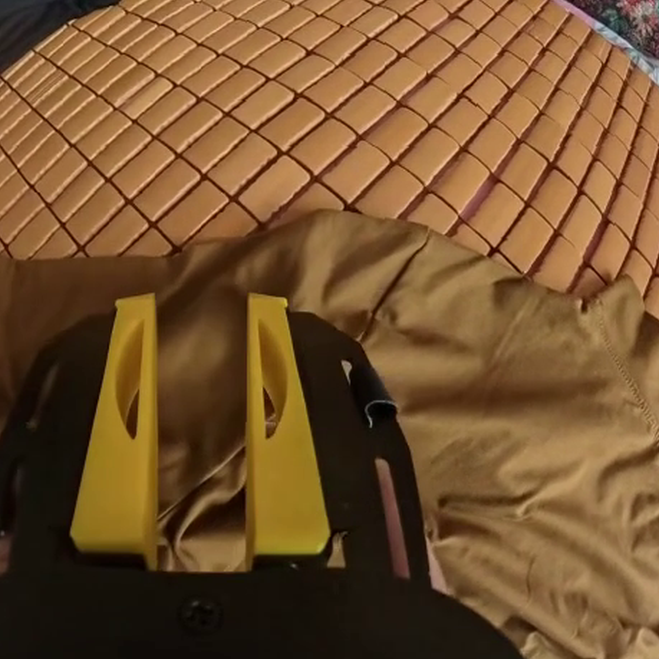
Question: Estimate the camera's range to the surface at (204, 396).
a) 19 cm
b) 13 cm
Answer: a) 19 cm

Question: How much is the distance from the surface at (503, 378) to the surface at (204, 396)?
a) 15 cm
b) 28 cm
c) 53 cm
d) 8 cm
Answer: a) 15 cm

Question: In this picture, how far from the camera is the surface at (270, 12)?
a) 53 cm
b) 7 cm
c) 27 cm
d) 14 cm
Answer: c) 27 cm

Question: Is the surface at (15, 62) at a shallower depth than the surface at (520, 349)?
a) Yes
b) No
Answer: b) No

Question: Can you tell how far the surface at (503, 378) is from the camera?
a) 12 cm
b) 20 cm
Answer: b) 20 cm

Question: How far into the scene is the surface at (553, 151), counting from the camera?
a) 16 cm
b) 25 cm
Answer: b) 25 cm

